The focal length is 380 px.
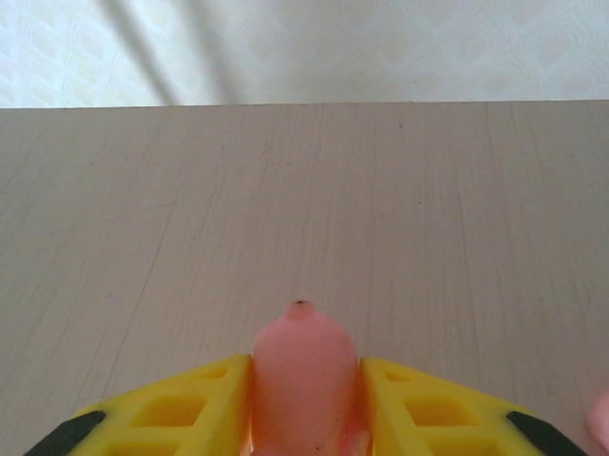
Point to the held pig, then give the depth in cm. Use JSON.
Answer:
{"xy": [303, 332], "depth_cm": 8.9}

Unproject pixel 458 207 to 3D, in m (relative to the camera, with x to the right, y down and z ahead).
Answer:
(0.056, -0.009, 0.136)

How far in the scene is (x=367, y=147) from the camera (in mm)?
157

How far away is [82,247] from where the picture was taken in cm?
14.8

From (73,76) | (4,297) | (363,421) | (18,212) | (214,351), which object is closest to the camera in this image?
(363,421)

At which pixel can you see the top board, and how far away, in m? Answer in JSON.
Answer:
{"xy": [304, 189], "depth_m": 0.149}

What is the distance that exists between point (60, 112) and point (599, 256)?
25.1 cm

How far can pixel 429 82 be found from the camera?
13.96 inches

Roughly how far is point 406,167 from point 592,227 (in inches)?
2.59

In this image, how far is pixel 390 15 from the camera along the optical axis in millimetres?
309

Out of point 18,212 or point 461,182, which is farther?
point 18,212

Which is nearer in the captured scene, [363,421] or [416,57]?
[363,421]

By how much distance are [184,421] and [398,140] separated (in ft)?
0.426

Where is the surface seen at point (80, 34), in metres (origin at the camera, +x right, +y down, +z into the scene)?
(-0.235, -0.206, 0.388)

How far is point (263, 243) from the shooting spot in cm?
13.8

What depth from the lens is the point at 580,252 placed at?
0.121m

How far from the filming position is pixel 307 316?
3.68 inches

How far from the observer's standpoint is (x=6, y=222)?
160mm

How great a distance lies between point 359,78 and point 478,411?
35.3cm
